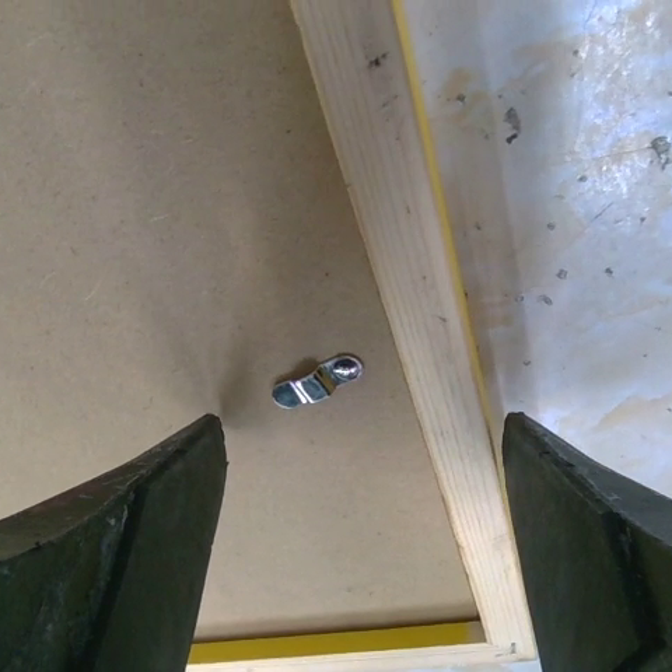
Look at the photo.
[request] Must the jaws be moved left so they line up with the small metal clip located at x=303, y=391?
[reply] yes
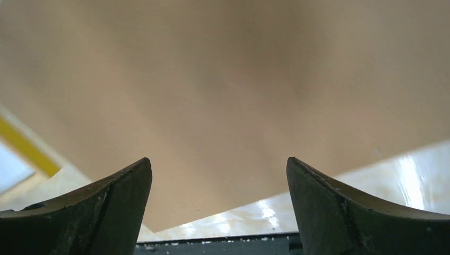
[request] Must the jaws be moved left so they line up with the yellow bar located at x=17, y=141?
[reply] yes
